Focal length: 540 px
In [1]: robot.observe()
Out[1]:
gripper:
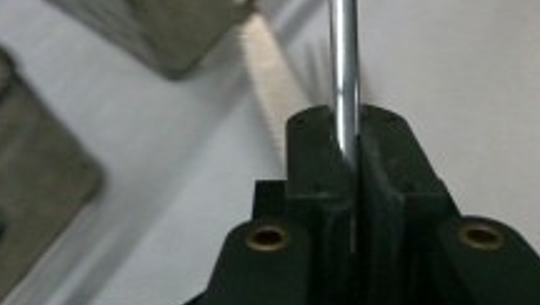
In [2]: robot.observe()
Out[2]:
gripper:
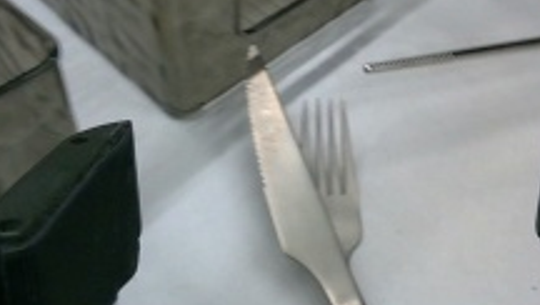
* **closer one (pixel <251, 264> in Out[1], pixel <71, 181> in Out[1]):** Pixel <251, 264> in Out[1].
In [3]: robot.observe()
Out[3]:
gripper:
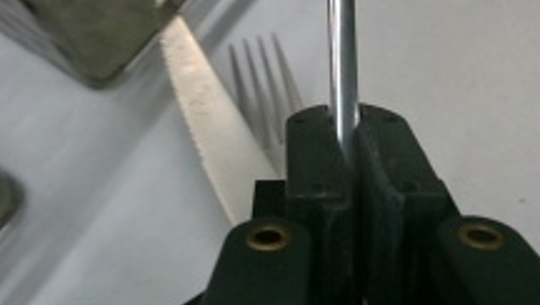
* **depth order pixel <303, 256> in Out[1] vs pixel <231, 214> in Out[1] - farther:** Pixel <231, 214> in Out[1].
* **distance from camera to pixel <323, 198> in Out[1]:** 7.9 cm.
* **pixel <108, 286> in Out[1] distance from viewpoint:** 19.6 cm.
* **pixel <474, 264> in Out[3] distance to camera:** 6.5 cm.
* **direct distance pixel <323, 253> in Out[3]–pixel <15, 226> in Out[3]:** 15.5 cm.
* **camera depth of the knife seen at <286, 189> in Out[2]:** 20.6 cm.
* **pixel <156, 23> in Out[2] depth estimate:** 20.5 cm.
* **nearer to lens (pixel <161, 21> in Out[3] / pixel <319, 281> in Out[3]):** Pixel <319, 281> in Out[3].
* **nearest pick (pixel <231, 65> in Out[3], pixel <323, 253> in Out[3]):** Pixel <323, 253> in Out[3].
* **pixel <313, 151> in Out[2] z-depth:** 24.1 cm.
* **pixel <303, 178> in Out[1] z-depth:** 8.4 cm.
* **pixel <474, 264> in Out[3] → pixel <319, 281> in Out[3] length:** 2.3 cm.
